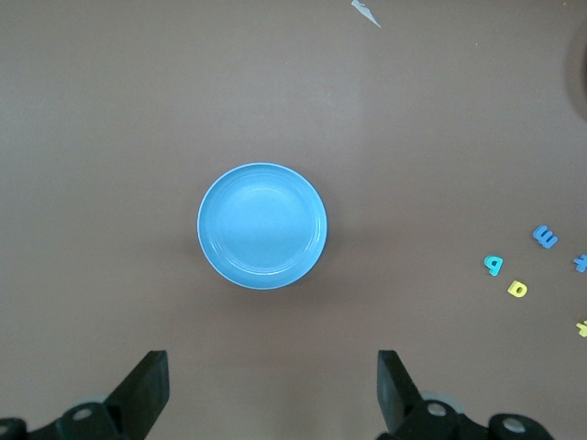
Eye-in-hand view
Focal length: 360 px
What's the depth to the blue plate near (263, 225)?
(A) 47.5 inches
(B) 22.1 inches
B
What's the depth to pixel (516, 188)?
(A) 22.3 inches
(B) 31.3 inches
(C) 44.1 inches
A
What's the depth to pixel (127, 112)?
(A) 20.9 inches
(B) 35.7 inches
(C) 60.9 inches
A
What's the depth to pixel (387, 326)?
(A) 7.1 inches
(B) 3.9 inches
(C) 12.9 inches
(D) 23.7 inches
D
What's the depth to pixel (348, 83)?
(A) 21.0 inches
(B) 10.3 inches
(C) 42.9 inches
A
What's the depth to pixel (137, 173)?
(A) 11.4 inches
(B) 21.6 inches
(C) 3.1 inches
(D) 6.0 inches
B
